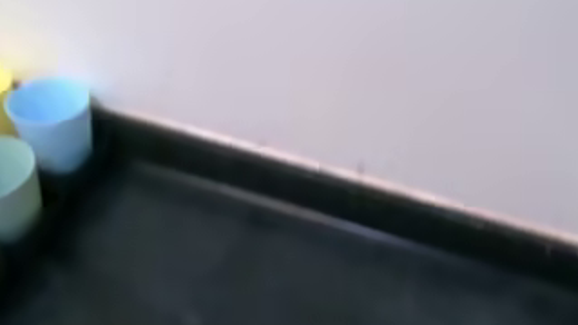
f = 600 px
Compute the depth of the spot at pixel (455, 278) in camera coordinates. 56.1 cm
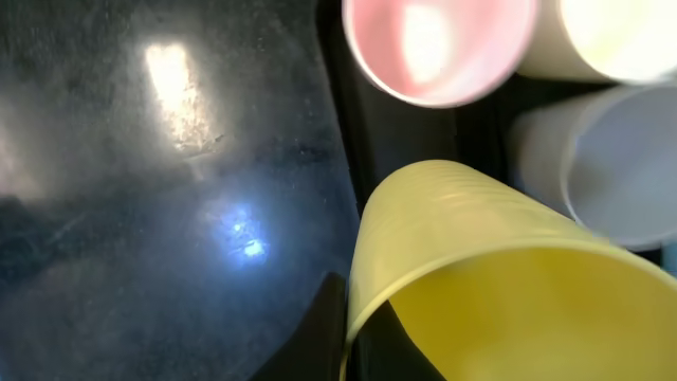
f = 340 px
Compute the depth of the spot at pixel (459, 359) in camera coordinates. 10.8 cm
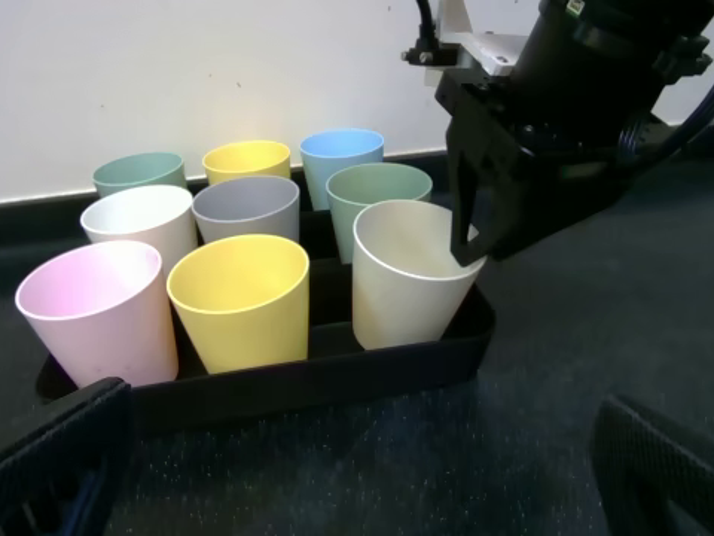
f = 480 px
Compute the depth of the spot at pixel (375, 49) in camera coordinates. 45.0 cm
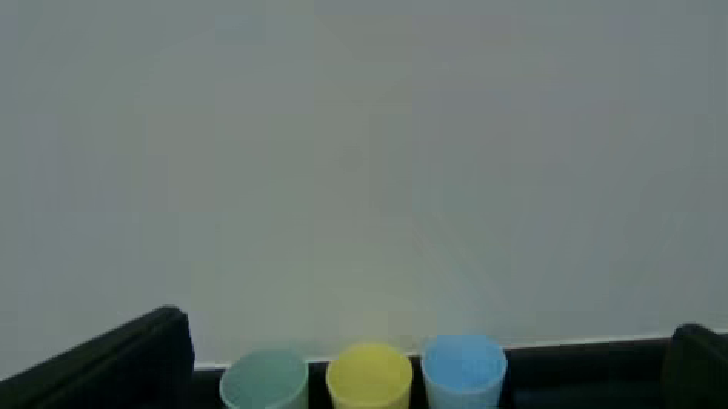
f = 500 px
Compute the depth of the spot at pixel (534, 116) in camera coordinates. 39.9 cm
